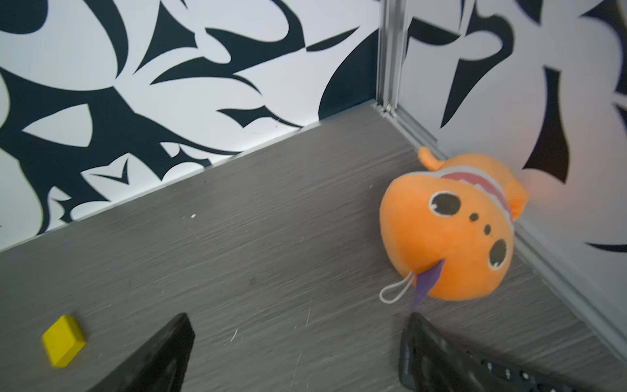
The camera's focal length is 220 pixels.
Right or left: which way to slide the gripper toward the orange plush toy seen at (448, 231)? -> right
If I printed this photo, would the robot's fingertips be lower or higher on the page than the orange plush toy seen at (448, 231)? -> lower
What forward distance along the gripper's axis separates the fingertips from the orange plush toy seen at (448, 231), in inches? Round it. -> 3
